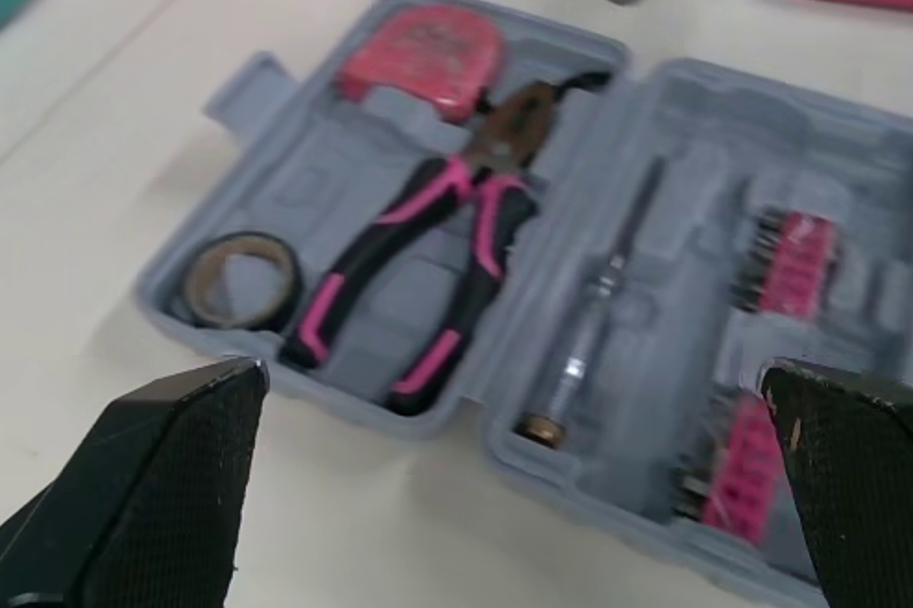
For a two-finger grasp, how wide is the tape roll seen at (x=207, y=270)?
Close to 1.7 in.
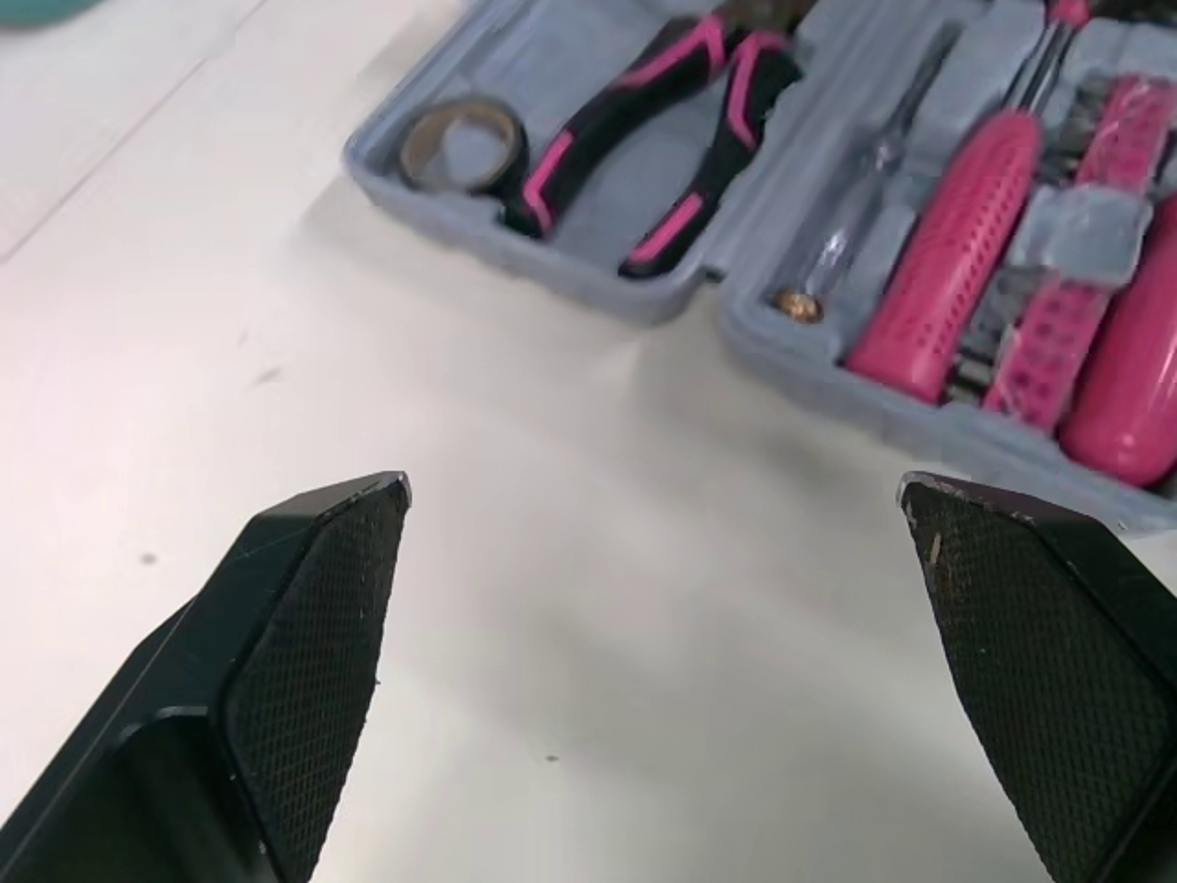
For a two-finger grasp, how wide is the long pink handle seen at (x=905, y=350)?
Close to 0.9 in.
